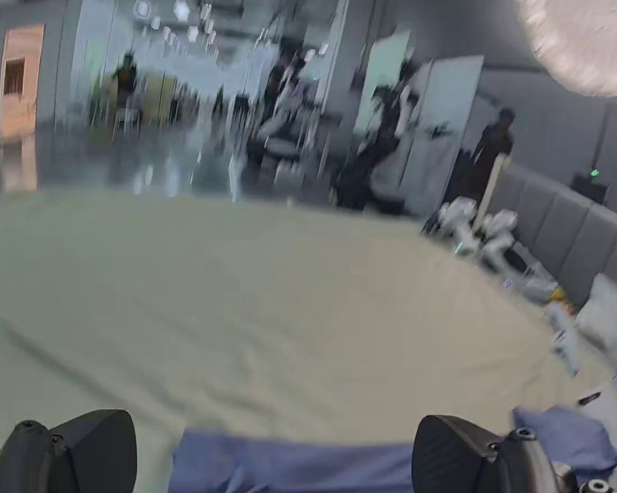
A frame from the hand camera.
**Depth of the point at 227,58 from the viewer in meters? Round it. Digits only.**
6.0

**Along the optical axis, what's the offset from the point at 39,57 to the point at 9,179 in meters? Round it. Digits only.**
-2.0

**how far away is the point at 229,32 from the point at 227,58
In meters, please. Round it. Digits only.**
0.6

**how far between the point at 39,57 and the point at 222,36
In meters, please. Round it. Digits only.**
3.9

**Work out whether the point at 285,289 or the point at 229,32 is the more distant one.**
point at 229,32

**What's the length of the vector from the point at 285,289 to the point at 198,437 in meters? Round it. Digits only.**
0.3

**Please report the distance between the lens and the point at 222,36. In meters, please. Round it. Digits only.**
5.8

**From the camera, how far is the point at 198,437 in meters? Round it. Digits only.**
0.3

